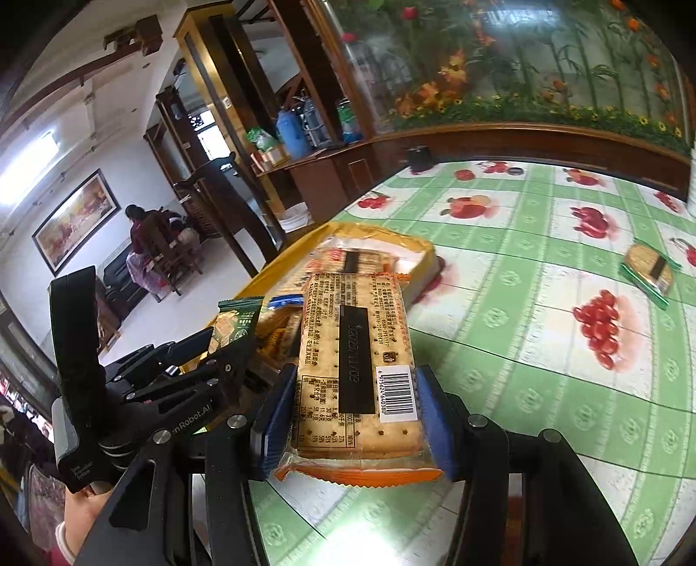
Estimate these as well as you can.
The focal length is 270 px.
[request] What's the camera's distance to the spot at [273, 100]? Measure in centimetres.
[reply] ~167.0 centimetres
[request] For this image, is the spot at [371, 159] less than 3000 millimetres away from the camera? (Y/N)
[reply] Y
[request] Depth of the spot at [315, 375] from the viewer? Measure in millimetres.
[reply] ~111 millimetres
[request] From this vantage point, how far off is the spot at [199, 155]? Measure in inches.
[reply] ~109.3 inches
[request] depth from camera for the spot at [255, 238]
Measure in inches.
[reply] ~40.7 inches
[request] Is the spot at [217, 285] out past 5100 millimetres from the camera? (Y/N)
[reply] N
